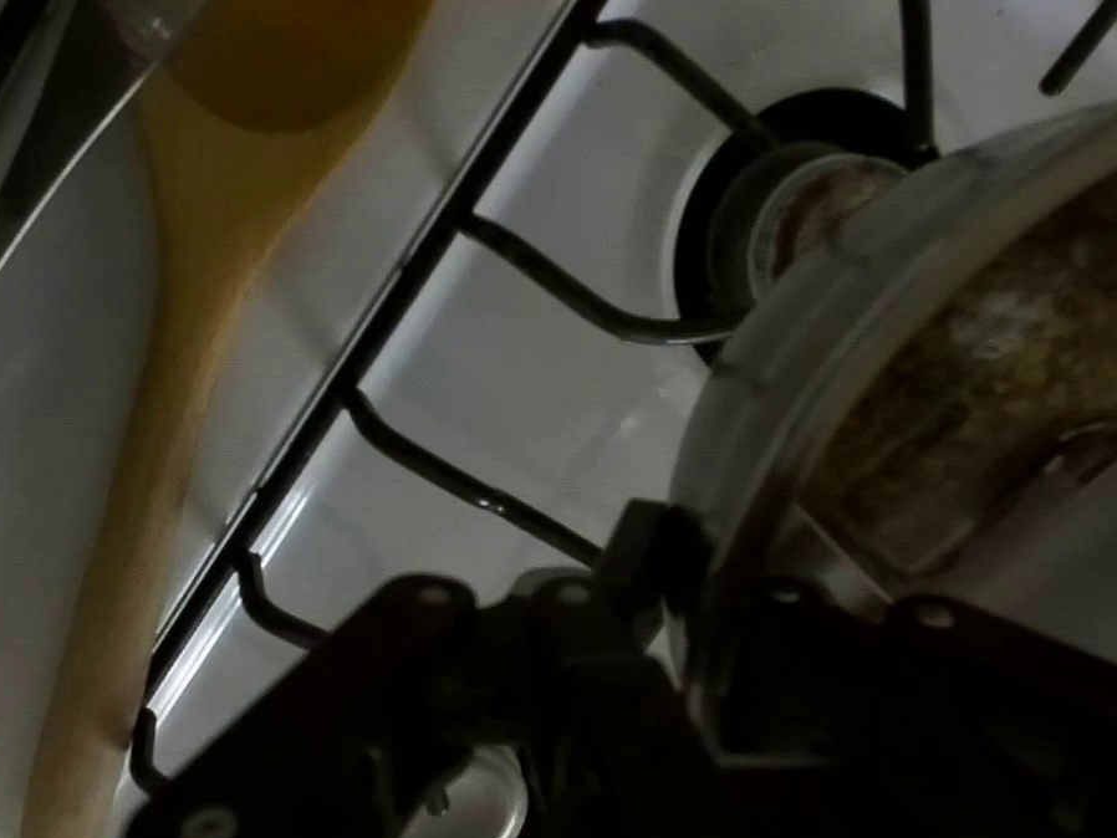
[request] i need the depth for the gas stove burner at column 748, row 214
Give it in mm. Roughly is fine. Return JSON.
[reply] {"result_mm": 282}
